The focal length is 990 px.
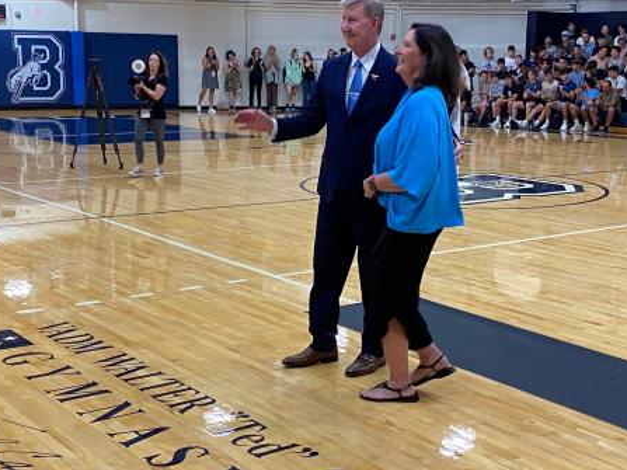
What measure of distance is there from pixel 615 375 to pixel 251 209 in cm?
522

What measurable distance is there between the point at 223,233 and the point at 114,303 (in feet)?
7.63

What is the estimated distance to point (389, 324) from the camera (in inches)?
160

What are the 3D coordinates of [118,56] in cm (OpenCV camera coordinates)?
(-483, -443, 2486)

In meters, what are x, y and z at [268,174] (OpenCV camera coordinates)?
(-0.54, -0.73, 12.04)

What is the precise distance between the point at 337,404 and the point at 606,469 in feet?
3.81

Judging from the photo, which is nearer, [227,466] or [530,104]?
[227,466]

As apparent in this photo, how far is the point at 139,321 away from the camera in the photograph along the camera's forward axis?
5358mm

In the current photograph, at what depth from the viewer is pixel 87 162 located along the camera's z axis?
42.7ft

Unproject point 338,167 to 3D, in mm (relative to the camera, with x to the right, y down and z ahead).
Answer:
(114, -298, 4371)

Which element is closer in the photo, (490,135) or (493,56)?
(490,135)

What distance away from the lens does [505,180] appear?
1156cm

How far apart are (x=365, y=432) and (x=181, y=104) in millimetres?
22912

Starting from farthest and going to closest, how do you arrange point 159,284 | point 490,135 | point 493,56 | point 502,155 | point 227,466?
point 493,56 → point 490,135 → point 502,155 → point 159,284 → point 227,466

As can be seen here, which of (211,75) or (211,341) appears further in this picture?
(211,75)

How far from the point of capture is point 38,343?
4.97m

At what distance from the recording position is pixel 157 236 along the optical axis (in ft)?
25.7

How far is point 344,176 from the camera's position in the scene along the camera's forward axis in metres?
4.36

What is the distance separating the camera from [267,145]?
16028 millimetres

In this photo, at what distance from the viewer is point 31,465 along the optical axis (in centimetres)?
351

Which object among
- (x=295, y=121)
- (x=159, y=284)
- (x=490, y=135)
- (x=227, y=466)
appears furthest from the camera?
(x=490, y=135)

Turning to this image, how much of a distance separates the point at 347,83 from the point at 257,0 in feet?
73.4

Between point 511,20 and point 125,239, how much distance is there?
1970 centimetres
